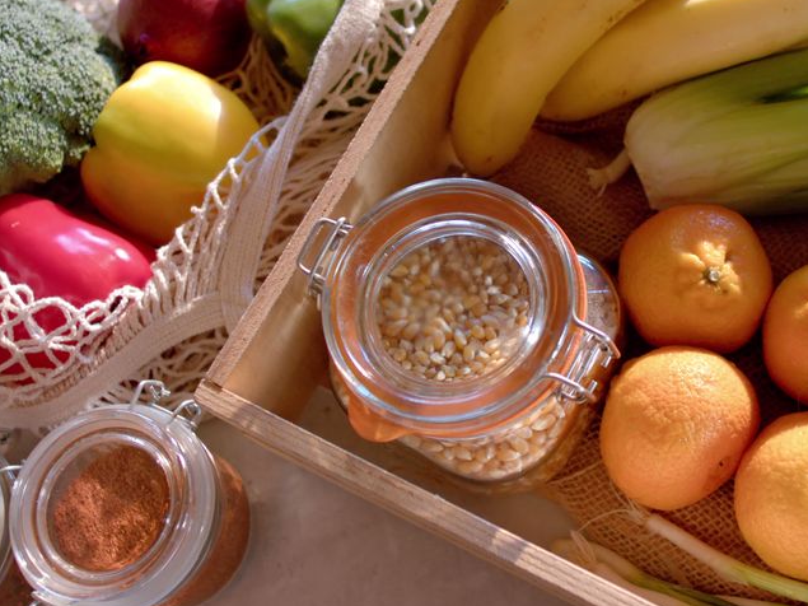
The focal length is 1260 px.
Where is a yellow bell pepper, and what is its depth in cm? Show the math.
Location: (162, 148)
Edges: (108, 219), (213, 80)
Span in pixels = √((213 − 108)² + (219 − 80)²) = 174 px
Actual span ≈ 7.9 cm
Distance from the camera = focal length × actual span ÷ span in pixels = 1260 × 7.9 ÷ 174 = 57.2 cm
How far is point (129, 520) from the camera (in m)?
0.51
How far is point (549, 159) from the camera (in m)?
0.57
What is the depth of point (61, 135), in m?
0.57
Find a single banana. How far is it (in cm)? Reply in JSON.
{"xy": [717, 28], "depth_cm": 52.0}
